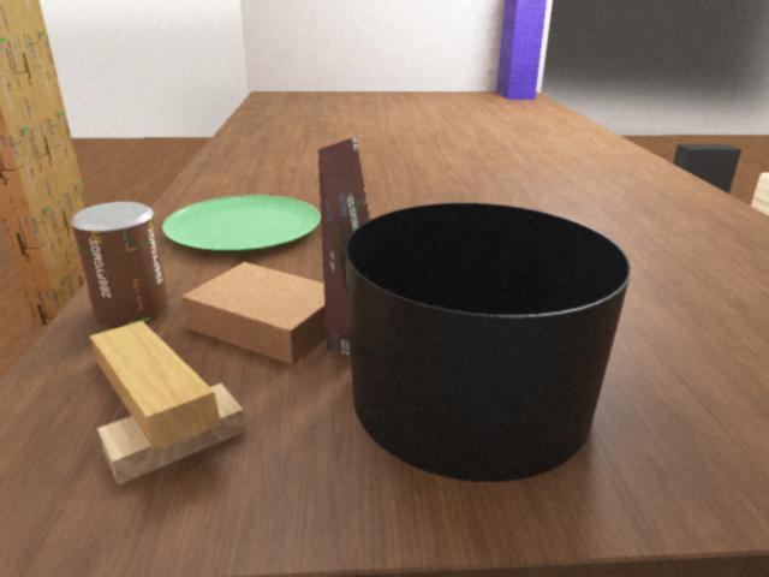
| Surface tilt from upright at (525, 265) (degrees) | 2 |
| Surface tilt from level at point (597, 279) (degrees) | 88 |
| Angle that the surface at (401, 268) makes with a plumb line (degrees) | 2 |
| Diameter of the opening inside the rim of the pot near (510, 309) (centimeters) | 20.4 |
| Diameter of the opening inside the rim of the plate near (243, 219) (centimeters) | 21.1 |
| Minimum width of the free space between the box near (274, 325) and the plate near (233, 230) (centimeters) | 8.9 |
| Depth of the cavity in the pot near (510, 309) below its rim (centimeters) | 12.9 |
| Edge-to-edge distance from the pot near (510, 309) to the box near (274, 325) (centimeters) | 5.7 |
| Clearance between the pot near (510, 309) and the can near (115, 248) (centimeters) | 22.7 |
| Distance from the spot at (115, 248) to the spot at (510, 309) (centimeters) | 37.7 |
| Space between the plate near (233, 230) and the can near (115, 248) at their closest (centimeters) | 10.4 |
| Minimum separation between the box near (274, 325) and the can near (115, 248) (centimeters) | 3.8 |
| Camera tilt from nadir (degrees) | 63 |
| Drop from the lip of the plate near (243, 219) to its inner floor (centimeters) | 1.1 |
